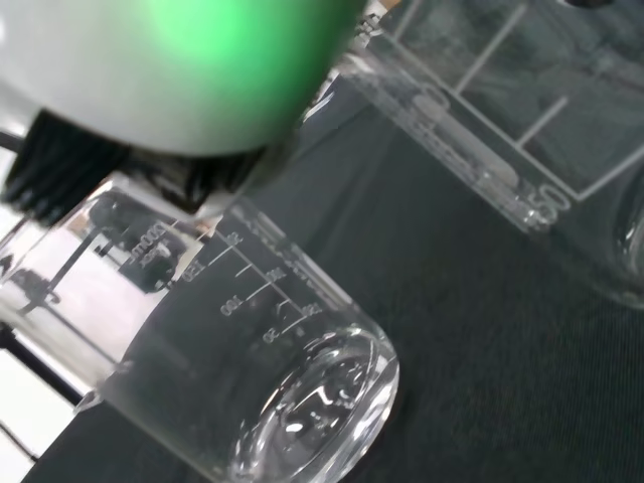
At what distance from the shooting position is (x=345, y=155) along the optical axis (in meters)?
0.417

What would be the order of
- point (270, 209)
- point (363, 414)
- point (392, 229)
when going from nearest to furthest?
point (363, 414)
point (392, 229)
point (270, 209)

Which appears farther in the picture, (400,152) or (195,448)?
(400,152)

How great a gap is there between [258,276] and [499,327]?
75 millimetres

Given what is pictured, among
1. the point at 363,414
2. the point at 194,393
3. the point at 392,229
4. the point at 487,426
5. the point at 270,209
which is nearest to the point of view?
the point at 487,426

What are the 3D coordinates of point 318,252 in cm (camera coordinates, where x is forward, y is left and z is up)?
(30.2, 0.3, -0.5)

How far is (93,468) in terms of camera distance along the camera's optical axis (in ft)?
0.993

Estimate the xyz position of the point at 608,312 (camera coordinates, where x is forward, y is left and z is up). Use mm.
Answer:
(132, -60, -15)

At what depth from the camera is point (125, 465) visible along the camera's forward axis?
0.898ft

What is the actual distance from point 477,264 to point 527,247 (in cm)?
1.8

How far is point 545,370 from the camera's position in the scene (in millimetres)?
132

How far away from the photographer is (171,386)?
178 mm

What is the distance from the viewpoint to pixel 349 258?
266mm

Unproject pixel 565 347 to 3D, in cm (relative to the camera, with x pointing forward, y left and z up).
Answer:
(13.3, -5.2, -2.3)

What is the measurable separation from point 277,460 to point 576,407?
0.083m

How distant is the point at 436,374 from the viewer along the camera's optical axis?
6.25 inches

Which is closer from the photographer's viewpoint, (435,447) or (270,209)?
(435,447)

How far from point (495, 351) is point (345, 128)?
358 millimetres

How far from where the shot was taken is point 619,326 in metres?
0.127

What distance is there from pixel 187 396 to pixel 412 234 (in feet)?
0.341

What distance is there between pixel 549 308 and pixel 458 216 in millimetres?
77

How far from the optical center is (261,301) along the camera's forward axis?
0.197 meters

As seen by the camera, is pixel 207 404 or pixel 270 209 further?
pixel 270 209
